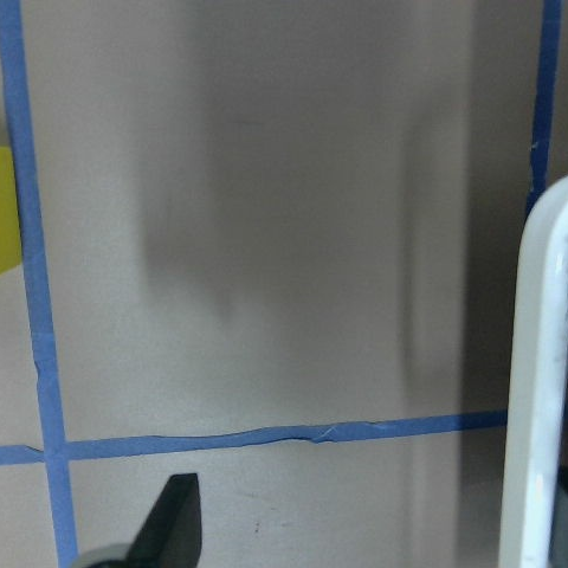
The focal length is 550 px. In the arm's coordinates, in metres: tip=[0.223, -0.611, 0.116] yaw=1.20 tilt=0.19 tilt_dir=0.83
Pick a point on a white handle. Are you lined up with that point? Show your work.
White handle: pixel (561, 218)
Spot straight below the gripper: (305, 358)
Gap right in the image ≈ 0.056 m
Gap up in the image ≈ 0.074 m
Image right, in the arm's axes = (cos(yaw), sin(yaw)) = (cos(1.20), sin(1.20)) = (0.362, 0.932)
Image up, in the arm's axes = (-sin(yaw), cos(yaw)) = (-0.932, 0.362)
Move = gap right · image right + gap up · image up = 0.056 · (0.362, 0.932) + 0.074 · (-0.932, 0.362) = (-0.049, 0.079) m
Target = tip + move = (0.223, -0.611) + (-0.049, 0.079) = (0.174, -0.532) m
Distance to move = √((-0.049)² + 0.079²) = 0.093 m
Lined up (within 0.02 m)? 0.093 ≥ 0.02, so no
